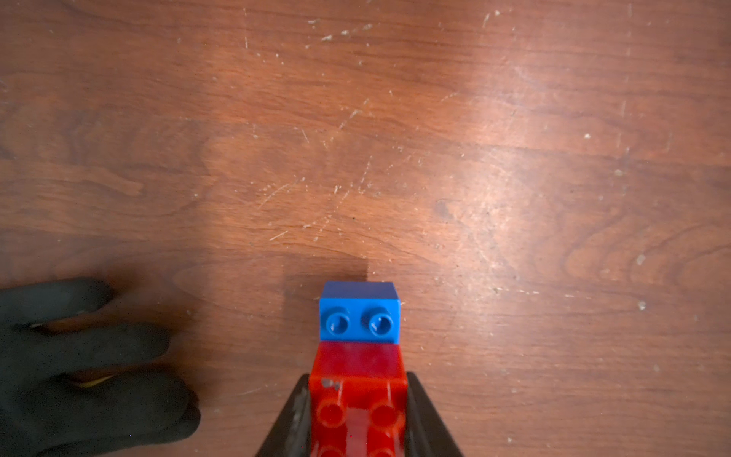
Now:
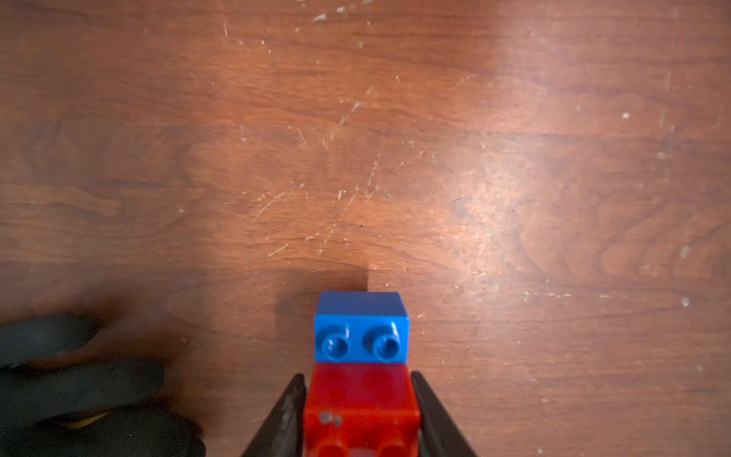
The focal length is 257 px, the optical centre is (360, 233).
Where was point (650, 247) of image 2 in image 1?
[610, 253]
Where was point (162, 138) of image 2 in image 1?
[185, 130]
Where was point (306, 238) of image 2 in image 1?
[304, 226]
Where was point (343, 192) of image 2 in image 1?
[339, 187]
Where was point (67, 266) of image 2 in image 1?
[90, 238]
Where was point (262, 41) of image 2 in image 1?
[276, 54]
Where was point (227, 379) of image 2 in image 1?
[225, 351]
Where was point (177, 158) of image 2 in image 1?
[196, 149]
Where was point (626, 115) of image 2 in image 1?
[587, 136]
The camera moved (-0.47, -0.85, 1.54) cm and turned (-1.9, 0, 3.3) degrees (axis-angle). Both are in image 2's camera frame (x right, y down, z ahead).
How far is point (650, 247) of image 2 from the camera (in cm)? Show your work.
In image 1: (610, 253)
Lens distortion: small
With the camera's turn undone = (610, 253) rotated by (1.9, 0, -3.3) degrees = (610, 230)
Disparity in x = 610 - 650 = -40 px
Pixels from centre = 610 - 360 = 250 px
Depth = (focal length × move right - pixels from centre × move ahead) / disparity = (257 × (-0.47) - 250 × 1.54) / (-40) = (-120.79 - 385) / (-40) = -505.79 / (-40) = 12.6 cm
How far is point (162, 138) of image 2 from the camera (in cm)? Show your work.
In image 1: (185, 130)
Lens distortion: small
With the camera's turn undone = (185, 130) rotated by (1.9, 0, -3.3) degrees = (177, 130)
Disparity in x = 177 - 162 = 15 px
Pixels from centre = 177 - 360 = -183 px
Depth = (focal length × move right - pixels from centre × move ahead) / disparity = (257 × (-0.47) - (-183) × 1.54) / 15 = (-120.79 - (-281.82)) / 15 = 161.03 / 15 = 10.7 cm
